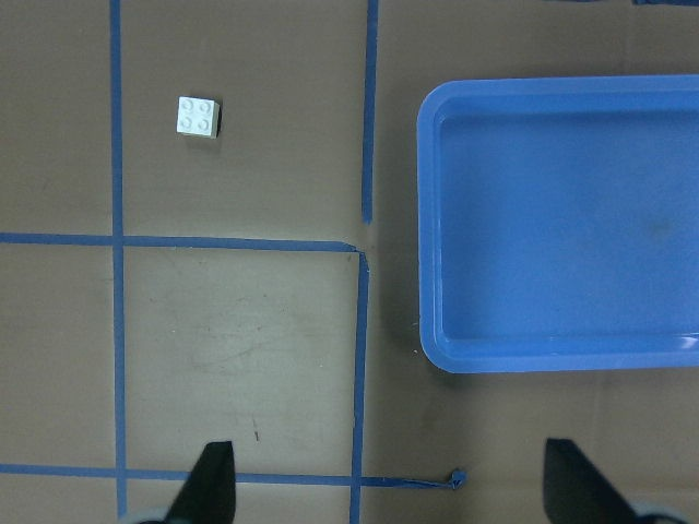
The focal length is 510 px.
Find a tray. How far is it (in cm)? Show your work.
Pixel: (559, 182)
Edge pixels: (557, 78), (561, 369)
Apparent size = √((561 − 557)² + (369 − 78)²) = 291 px
Actual size ≈ 26.4 cm
Depth = focal length × actual size / apparent size = 510 × 26.4 / 291 = 46.3 cm
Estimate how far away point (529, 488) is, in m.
0.516
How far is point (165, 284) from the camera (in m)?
0.500
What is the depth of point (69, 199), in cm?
49.2
